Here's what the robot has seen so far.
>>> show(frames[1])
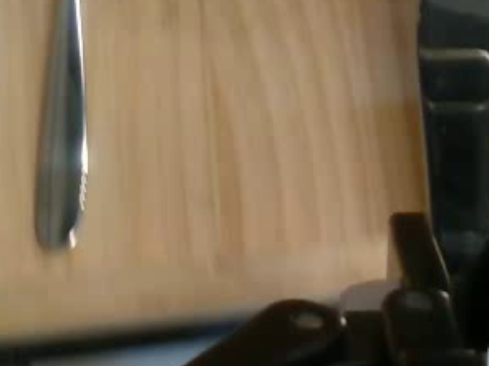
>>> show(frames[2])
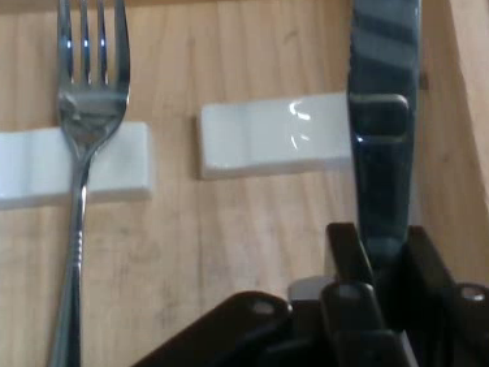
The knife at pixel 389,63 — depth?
16.0 cm
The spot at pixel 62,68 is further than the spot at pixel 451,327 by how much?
20.8 cm
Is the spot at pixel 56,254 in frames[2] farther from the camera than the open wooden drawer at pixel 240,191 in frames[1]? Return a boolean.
false
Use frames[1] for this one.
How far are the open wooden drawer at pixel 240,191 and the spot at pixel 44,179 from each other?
7.9 cm
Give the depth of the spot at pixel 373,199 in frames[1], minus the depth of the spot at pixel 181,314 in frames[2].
6.3 cm
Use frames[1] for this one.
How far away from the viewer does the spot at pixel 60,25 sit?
41.6 cm
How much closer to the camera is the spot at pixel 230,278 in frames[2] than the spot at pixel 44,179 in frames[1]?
6.2 cm
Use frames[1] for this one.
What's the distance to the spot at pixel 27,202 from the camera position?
40.8 cm
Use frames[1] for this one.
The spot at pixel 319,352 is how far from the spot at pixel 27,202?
29.3 cm
